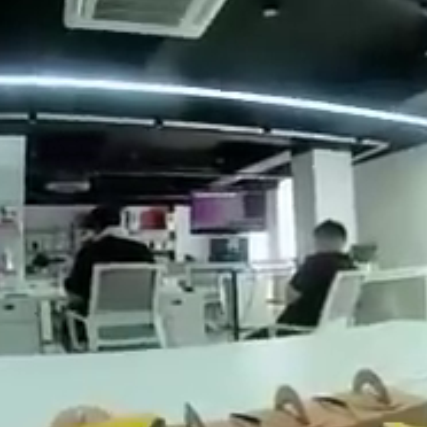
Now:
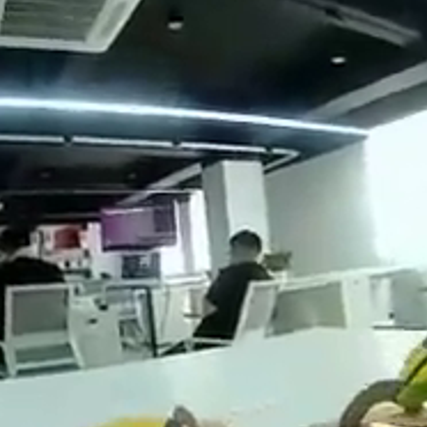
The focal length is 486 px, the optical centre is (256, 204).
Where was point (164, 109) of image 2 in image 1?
[255, 95]
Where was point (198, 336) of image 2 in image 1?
[281, 322]
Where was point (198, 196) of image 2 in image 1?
[287, 183]
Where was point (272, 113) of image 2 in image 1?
[362, 104]
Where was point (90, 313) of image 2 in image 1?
[175, 294]
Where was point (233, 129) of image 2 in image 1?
[323, 119]
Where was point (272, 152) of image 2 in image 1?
[361, 143]
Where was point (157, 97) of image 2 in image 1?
[248, 84]
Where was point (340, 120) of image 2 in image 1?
out of view
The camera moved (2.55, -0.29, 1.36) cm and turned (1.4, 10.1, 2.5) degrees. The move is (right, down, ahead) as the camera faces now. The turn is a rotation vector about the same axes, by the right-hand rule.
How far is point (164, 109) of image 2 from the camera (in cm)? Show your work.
Match in image 1: (255, 95)
Lens distortion: small
Without the rotation = (255, 95) rotated by (-1.4, -10.1, -2.5) degrees = (164, 108)
Disparity in y = 108 - 109 = -1 px, too small to triangulate
Estimated depth ≈ 440.2 cm
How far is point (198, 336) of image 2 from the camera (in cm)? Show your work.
Match in image 1: (281, 322)
Lens distortion: small
Without the rotation = (281, 322) rotated by (-1.4, -10.1, -2.5) degrees = (200, 336)
Disparity in x = 200 - 198 = 2 px, too small to triangulate
Estimated depth ≈ 277.0 cm
